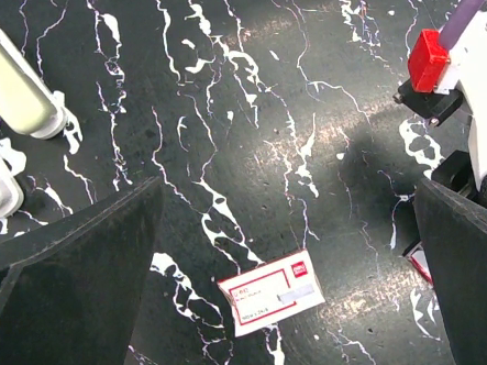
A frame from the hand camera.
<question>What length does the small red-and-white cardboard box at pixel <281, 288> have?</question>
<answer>I make the small red-and-white cardboard box at pixel <281, 288> about 2.5 inches.</answer>
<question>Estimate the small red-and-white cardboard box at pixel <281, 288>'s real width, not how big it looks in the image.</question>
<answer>Something like 1.5 inches.</answer>
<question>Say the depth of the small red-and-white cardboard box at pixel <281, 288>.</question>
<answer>The depth is 11.9 inches.</answer>
